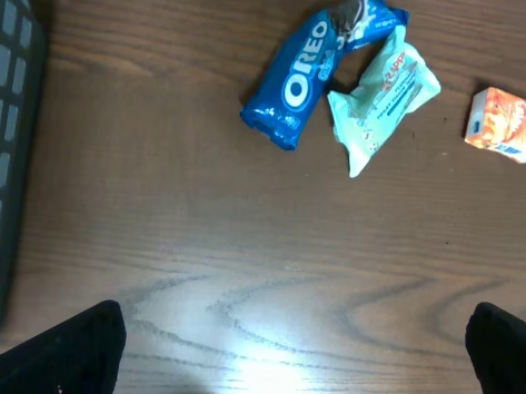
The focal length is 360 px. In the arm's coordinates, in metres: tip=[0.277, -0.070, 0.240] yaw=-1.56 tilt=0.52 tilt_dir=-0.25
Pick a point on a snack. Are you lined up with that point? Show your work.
Snack: pixel (398, 84)
Spot straight below the gripper: (253, 240)
Offset right in the image ≈ 0.121 m
Offset up in the image ≈ 0.140 m
Image right, in the arm's axes = (cos(yaw), sin(yaw)) = (cos(-1.56), sin(-1.56)) = (0.011, -1.000)
Image up, in the arm's axes = (-sin(yaw), cos(yaw)) = (1.000, 0.011)
Move = offset right × image right + offset up × image up = 0.121 × (0.011, -1.000) + 0.140 × (1.000, 0.011) = (0.141, -0.119) m
Goal = tip + move = (0.277, -0.070) + (0.141, -0.119) = (0.418, -0.189) m
Distance to move = √(0.141² + (-0.119)²) = 0.185 m
Lined up (within 0.02 m)? 0.185 ≥ 0.02, so no
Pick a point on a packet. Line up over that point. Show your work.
Packet: pixel (509, 121)
Spot straight below the gripper: (253, 240)
Offset right in the image ≈ 0.240 m
Offset up in the image ≈ 0.116 m
Image right, in the arm's axes = (cos(yaw), sin(yaw)) = (cos(-1.56), sin(-1.56)) = (0.011, -1.000)
Image up, in the arm's axes = (-sin(yaw), cos(yaw)) = (1.000, 0.011)
Move = offset right × image right + offset up × image up = 0.240 × (0.011, -1.000) + 0.116 × (1.000, 0.011) = (0.119, -0.239) m
Goal = tip + move = (0.277, -0.070) + (0.119, -0.239) = (0.396, -0.309) m
Distance to move = √(0.119² + (-0.239)²) = 0.267 m
Lined up to begin with (within 0.02 m)? 0.267 ≥ 0.02, so no
